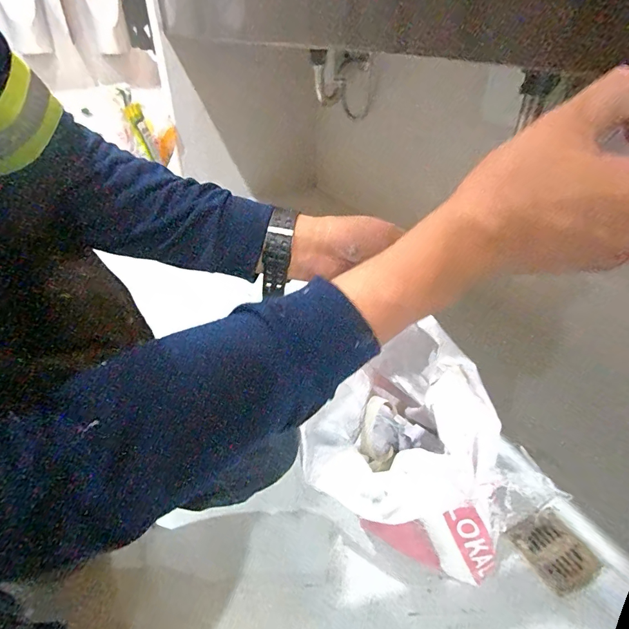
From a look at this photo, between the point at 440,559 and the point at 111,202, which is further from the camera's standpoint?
the point at 440,559

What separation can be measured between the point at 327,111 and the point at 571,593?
1.77 metres

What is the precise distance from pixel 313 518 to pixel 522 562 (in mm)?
302

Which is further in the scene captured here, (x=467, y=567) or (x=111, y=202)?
(x=467, y=567)

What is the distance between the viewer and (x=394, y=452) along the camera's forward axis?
0.60 metres

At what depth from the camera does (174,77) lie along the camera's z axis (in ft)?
4.76

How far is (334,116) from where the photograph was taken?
1.73 metres

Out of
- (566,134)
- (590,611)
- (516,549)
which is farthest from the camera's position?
(516,549)

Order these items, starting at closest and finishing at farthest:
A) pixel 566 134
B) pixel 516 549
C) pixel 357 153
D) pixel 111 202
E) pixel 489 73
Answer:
pixel 566 134, pixel 111 202, pixel 516 549, pixel 489 73, pixel 357 153

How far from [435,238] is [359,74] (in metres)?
1.47

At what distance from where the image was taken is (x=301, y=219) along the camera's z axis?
35.9 centimetres

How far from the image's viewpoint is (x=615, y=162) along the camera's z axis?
0.582 ft

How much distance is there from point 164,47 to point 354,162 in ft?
2.71

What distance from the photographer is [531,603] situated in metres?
0.51

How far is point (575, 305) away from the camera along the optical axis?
823mm

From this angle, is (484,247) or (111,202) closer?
(484,247)

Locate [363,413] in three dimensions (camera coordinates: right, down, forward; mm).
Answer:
(74, 148, 589)

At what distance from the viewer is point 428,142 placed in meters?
1.44

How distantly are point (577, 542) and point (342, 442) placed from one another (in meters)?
0.38

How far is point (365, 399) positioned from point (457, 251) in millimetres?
440

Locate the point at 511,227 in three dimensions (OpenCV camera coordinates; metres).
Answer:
(0.098, -0.043, 0.195)

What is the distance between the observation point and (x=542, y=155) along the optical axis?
0.18 m

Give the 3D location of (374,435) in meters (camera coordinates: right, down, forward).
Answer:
(0.090, 0.183, 0.594)
